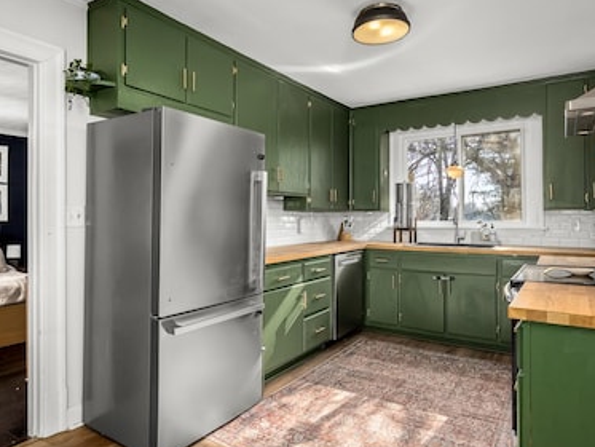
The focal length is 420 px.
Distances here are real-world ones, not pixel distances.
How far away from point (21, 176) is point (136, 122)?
4.87 metres

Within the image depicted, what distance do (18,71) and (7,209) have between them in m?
2.95

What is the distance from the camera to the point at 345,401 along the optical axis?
2.74 metres

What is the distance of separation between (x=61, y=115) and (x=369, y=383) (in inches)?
102

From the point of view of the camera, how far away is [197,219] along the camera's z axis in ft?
7.39

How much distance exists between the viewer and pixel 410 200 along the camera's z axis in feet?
14.9

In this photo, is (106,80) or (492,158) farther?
(492,158)

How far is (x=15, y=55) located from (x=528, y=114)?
3908mm

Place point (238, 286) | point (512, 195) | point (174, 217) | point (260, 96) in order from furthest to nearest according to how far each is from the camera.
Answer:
point (512, 195)
point (260, 96)
point (238, 286)
point (174, 217)

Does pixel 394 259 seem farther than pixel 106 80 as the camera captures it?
Yes

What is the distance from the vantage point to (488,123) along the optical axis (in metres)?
4.23

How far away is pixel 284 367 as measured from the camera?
10.8ft

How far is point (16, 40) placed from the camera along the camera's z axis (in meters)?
2.20

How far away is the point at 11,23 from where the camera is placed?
86.8 inches

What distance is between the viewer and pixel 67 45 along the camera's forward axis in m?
2.43

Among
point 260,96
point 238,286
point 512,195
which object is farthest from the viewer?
point 512,195

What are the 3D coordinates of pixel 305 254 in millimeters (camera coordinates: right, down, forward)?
(66, 244, 3323)

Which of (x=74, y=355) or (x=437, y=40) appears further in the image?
(x=437, y=40)

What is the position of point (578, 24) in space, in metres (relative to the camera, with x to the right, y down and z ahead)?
(1.81, -1.27, 2.69)

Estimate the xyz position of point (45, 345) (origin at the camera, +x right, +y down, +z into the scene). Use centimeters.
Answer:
(-137, 66, 234)

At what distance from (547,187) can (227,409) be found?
10.7 ft

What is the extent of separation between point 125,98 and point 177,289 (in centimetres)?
112

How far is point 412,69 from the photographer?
3540 millimetres
